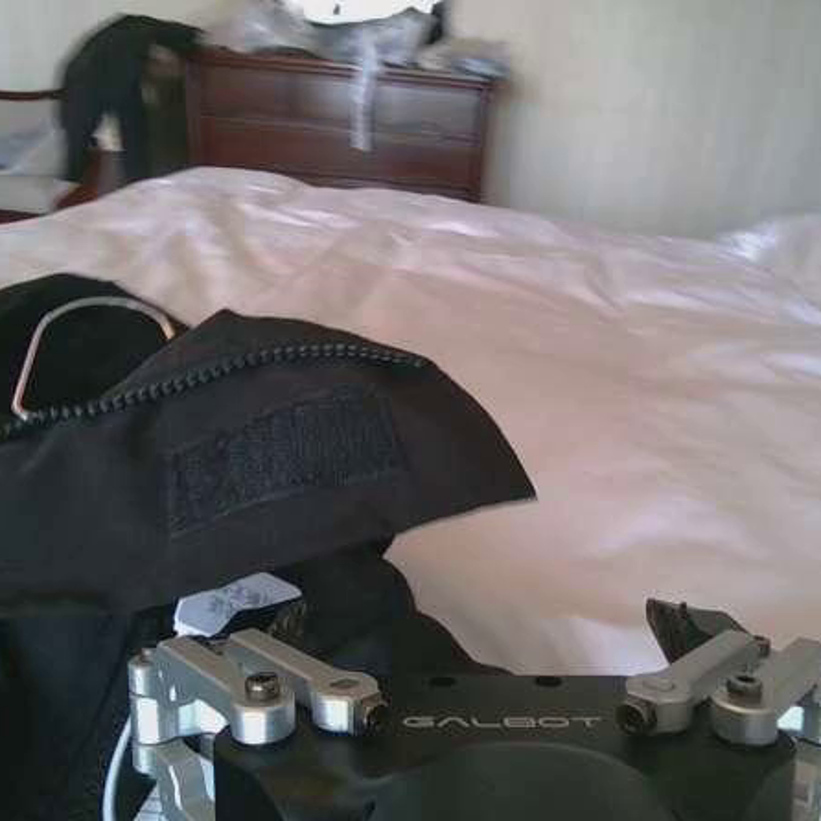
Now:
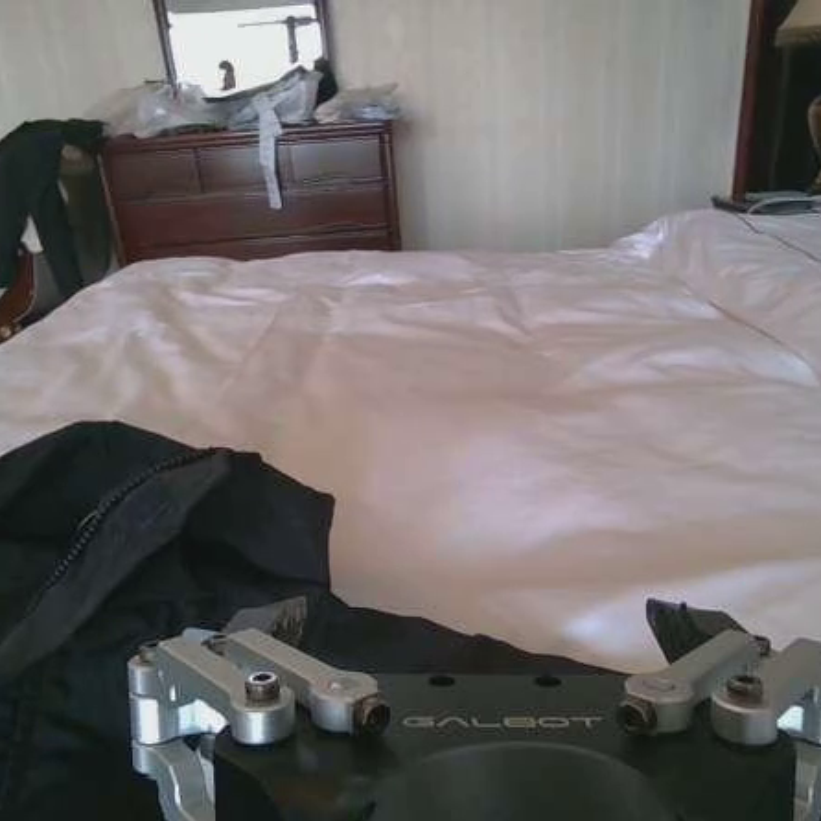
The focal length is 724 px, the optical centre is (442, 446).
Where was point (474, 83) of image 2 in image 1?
[588, 55]
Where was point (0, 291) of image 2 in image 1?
[68, 186]
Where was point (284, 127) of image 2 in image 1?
[385, 66]
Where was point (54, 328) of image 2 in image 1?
[98, 213]
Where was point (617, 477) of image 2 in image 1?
[727, 486]
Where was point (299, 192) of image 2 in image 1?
[387, 137]
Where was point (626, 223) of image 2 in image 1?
[718, 231]
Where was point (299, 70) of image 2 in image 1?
[411, 11]
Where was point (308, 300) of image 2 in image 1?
[377, 233]
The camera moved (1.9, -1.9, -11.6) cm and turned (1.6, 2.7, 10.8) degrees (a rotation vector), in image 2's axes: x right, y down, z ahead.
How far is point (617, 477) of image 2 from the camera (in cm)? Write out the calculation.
In image 1: (727, 486)
Lens distortion: small
With the camera's turn undone = (727, 486) rotated by (-1.6, -2.7, -10.8) degrees = (693, 455)
Parallax in x = 693 - 617 = 76 px
Pixels from centre = 693 - 442 = 251 px
Depth = (focal length * move right - pixels from centre * move ahead) / parallax = (724 * 1.9 - 251 * (-11.6)) / 76 = (1375.6 - (-2911.6)) / 76 = 4287.2 / 76 = 56.4 cm
